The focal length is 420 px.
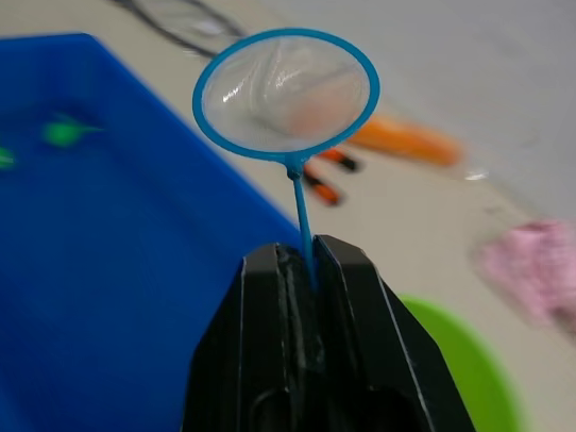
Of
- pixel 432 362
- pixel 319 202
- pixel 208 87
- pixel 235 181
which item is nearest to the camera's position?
pixel 432 362

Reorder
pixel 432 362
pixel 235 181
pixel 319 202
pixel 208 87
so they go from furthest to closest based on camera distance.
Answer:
pixel 319 202 → pixel 235 181 → pixel 208 87 → pixel 432 362

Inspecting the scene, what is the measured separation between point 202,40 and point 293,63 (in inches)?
16.70

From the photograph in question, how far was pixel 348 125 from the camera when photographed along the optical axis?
0.519 feet

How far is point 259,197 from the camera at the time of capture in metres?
0.28

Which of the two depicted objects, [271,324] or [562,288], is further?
[562,288]

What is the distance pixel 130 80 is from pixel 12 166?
4.04 inches

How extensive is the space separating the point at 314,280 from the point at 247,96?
0.361 ft

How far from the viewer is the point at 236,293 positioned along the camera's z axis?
0.07m

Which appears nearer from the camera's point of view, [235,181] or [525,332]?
[235,181]

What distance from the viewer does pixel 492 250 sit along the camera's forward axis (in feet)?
1.64

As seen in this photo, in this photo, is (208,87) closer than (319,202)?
Yes

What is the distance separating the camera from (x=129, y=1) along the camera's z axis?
0.54 meters

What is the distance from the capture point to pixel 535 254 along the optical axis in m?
0.51

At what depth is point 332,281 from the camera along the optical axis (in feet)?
0.24

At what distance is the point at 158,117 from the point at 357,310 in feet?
0.88

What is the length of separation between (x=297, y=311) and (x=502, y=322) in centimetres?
42.6

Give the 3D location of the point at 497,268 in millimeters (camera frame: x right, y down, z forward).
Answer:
(239, 60, 482)

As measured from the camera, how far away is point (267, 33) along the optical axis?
0.18 m

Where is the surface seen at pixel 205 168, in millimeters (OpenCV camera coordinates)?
(-58, -33, 289)

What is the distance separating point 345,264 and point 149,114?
0.870ft

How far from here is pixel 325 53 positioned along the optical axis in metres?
0.17

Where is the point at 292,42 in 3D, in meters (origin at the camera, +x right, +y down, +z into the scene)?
(0.002, -0.073, 0.174)
